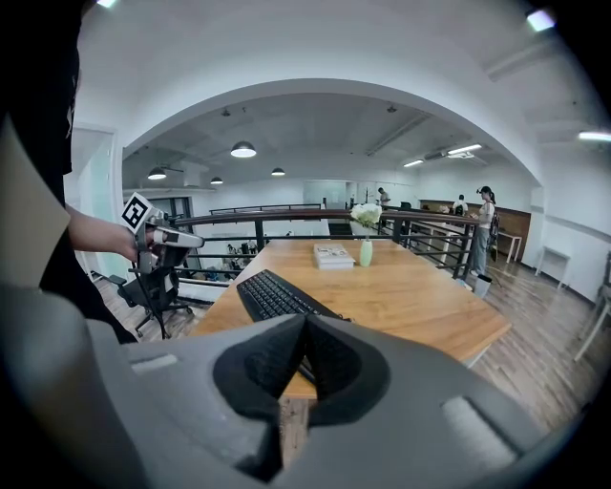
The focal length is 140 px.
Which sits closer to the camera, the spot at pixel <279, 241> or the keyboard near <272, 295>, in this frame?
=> The keyboard near <272, 295>.
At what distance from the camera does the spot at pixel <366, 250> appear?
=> About 65.7cm.
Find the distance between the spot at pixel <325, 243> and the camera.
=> About 106.1cm.
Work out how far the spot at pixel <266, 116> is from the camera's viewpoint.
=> About 287.5cm.
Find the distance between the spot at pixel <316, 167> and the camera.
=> About 553.7cm.
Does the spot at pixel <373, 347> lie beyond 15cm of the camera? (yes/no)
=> No.
